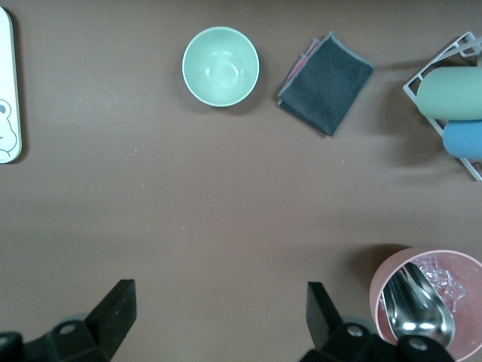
Operator: need distance the metal spoon seen at (418, 308) to the folded dark cloth seen at (326, 73)
(in inches)
Robot: 16.7 in
Operator: need distance the green bowl seen at (221, 66) to the pink bowl seen at (458, 265)
(in inches)
Robot: 21.0 in
Operator: What depth does the camera see the metal spoon seen at (418, 308) at? (in inches)
Robot: 19.1 in
